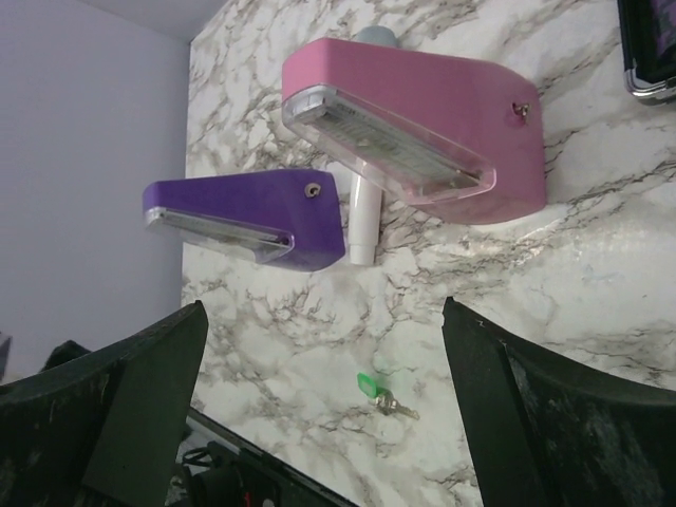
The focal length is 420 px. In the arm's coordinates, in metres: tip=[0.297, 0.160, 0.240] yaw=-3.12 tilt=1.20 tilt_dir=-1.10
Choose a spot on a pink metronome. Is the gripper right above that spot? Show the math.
Pink metronome: pixel (442, 131)
Going straight down, the gripper lands at: (562, 306)
Offset right in the picture ≈ -0.017 m
Offset up in the picture ≈ 0.103 m
Picture right, in the arm's axes = (cos(yaw), sin(yaw)) = (cos(-3.12), sin(-3.12)) = (-1.000, -0.022)
Picture up, in the arm's axes = (-sin(yaw), cos(yaw)) = (0.022, -1.000)
Move = offset right · picture right + offset up · picture up = -0.017 · (-1.000, -0.022) + 0.103 · (0.022, -1.000) = (0.019, -0.103) m
Target = tip + move = (0.297, 0.160) + (0.019, -0.103) = (0.316, 0.057) m
Length of the move = √(0.019² + (-0.103)²) = 0.105 m
Lined up (within 0.02 m)? 0.105 ≥ 0.02, so no
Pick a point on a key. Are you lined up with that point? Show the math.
Key: pixel (388, 406)
Going straight down, the gripper lands at: (562, 306)
Offset right in the picture ≈ -0.172 m
Offset up in the picture ≈ -0.097 m
Picture right, in the arm's axes = (cos(yaw), sin(yaw)) = (cos(-3.12), sin(-3.12)) = (-1.000, -0.022)
Picture up, in the arm's axes = (-sin(yaw), cos(yaw)) = (0.022, -1.000)
Move = offset right · picture right + offset up · picture up = -0.172 · (-1.000, -0.022) + (-0.097) · (0.022, -1.000) = (0.170, 0.101) m
Target = tip + move = (0.297, 0.160) + (0.170, 0.101) = (0.467, 0.261) m
Length of the move = √(0.170² + 0.101²) = 0.198 m
Lined up (within 0.02 m)? 0.198 ≥ 0.02, so no
